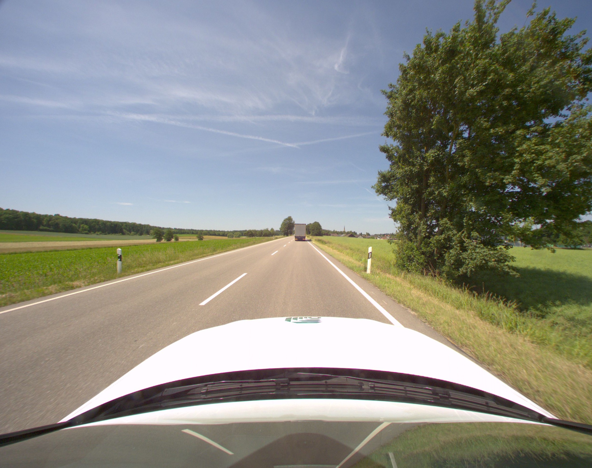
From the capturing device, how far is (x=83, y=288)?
646cm

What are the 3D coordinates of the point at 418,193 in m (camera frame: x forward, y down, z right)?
(9.99, -1.74, 5.35)

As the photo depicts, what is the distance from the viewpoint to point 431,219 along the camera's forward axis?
411 inches

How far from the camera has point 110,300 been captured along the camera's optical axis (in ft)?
17.5

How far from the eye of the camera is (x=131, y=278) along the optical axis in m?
7.88

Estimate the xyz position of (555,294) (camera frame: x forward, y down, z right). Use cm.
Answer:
(705, 193, 812)

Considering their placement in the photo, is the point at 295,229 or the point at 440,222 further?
the point at 295,229

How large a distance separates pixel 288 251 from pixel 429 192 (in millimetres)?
13114

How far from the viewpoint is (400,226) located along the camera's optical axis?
36.6ft

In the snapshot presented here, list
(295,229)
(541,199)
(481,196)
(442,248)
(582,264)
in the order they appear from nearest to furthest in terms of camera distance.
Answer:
(481,196)
(541,199)
(442,248)
(582,264)
(295,229)

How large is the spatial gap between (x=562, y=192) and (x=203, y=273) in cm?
1293

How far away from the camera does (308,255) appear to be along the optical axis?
1650cm

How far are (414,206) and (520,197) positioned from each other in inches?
175

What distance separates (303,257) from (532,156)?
37.2ft

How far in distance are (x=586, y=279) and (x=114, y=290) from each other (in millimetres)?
17629

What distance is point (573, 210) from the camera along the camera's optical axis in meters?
6.40

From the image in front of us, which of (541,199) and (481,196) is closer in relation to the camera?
(481,196)

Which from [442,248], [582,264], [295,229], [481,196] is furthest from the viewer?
[295,229]

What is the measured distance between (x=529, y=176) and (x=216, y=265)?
11.8 meters

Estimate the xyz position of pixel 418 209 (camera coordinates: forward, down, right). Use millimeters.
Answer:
(9714, -1015, 5171)

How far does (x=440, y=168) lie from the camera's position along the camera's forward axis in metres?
8.45

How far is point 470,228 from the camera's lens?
7207mm

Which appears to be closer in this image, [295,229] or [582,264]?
[582,264]
